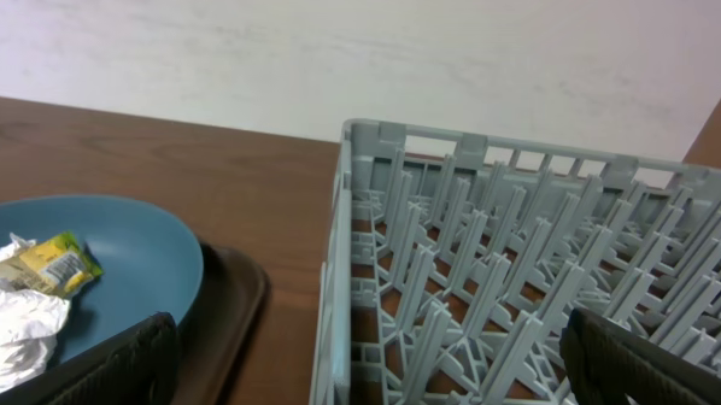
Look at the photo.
L/R of the dark blue plate near (142, 245) w.r.t. gripper - Left
depth reading for the dark blue plate near (142, 245) - 319mm
